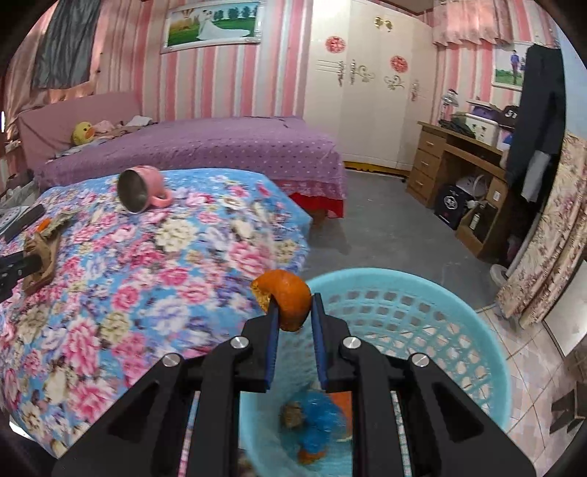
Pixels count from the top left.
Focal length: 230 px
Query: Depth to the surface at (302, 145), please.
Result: 95.7 centimeters
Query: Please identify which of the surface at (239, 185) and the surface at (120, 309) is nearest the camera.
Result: The surface at (120, 309)
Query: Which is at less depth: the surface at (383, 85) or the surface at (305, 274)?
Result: The surface at (305, 274)
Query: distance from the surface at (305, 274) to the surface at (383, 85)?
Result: 227.4 centimeters
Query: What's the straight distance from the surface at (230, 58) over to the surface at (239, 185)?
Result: 282.7 centimeters
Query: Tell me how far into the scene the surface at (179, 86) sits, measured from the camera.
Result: 215.6 centimeters
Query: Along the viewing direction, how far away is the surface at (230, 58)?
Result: 205.1 centimeters
